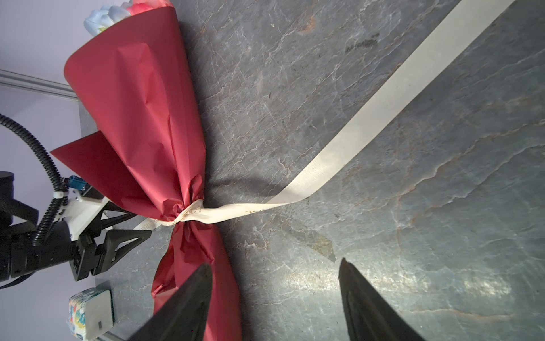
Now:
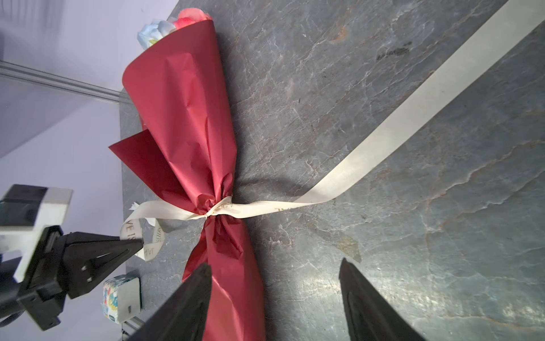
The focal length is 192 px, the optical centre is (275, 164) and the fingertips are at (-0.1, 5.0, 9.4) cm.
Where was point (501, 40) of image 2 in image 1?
[464, 32]
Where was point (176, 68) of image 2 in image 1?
[130, 60]
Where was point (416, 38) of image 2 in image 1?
[383, 30]
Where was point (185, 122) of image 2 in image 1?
[145, 120]
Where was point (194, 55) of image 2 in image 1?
[151, 46]
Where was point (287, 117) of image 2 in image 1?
[257, 113]
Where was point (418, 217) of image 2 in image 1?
[389, 213]
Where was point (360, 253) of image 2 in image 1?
[334, 252]
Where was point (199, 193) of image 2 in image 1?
[165, 199]
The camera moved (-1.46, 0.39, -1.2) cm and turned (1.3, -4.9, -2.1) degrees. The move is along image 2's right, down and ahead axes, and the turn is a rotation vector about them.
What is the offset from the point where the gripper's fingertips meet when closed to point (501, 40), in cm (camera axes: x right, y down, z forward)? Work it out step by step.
Same point in image 1: (464, 32)
Lens distortion: small
With the camera's turn undone = (464, 32) rotated by (-1.3, 4.9, 2.1) degrees = (501, 34)
Shift in y = 34 − 40 = -6 px, too small to triangulate
Estimated depth ≈ 13.8 cm
Right of the camera ≈ 16.4 cm
Down from the camera ≈ -8.4 cm
From the fingertips = (right, down, depth) − fingertips = (16.4, -8.4, 13.8) − (-0.1, 5.0, 9.4) = (16.5, -13.4, 4.4) cm
Between the fingers? no
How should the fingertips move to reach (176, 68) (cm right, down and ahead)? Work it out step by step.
Same point in image 1: (130, 60)
Lens distortion: small
With the camera's turn undone = (130, 60) rotated by (-1.3, 4.9, 2.1) degrees = (159, 67)
Shift in x = 159 − 176 = -17 px
Pixels from centre = 159 − 275 = -116 px
Depth = (focal length × move right − pixels from centre × move ahead) ÷ shift = (192 × (-1.46) − (-116) × (-1.2)) ÷ (-17) = (-280.32 − 139.2) ÷ (-17) = -419.52 ÷ (-17) = 24.7 cm
Right of the camera ≈ -12.9 cm
Down from the camera ≈ -11.6 cm
From the fingertips = (right, down, depth) − fingertips = (-12.9, -11.6, 24.7) − (-0.1, 5.0, 9.4) = (-12.8, -16.6, 15.3) cm
Between the fingers? no
